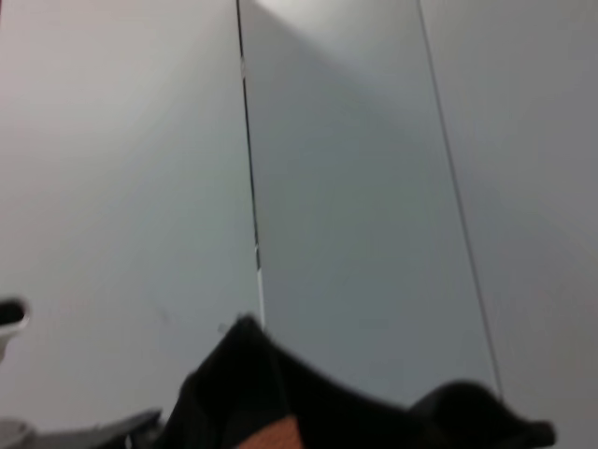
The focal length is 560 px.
Depth of point x=18, y=123 from the viewer?
Answer:
about 31.6 inches
Tell me the distance from the camera to point x=361, y=62.
Answer:
about 33.3 inches
Which is nearer in depth, point x=456, y=66 or point x=208, y=342?
Answer:
point x=456, y=66
Depth to point x=14, y=77, please.
Answer:
about 32.4 inches
Point x=584, y=236 further away than point x=266, y=224? Yes or no?
Answer:
no
